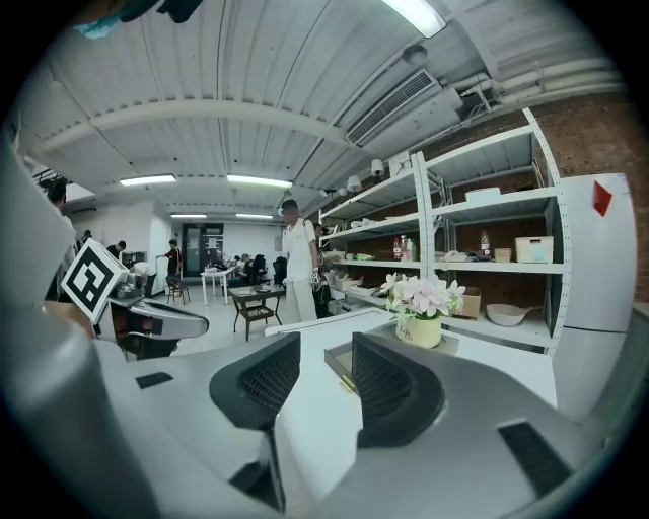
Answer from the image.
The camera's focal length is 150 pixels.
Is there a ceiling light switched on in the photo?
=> Yes, there is.
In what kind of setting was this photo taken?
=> It was taken in a large indoor room resembling a workshop or laboratory, with tables and metal shelving.
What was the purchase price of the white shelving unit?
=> The price of the shelving unit cannot be determined from the photo.
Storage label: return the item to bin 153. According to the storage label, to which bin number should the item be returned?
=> The item should be returned to bin 153.
The box located at x=345, y=358 and the flowers located at x=420, y=299: which is further from the camera?
=> the box
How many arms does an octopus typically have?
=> Eight arms.
distance camera pixel x=391, y=304
I need it in m.
=> roughly 0.37 m
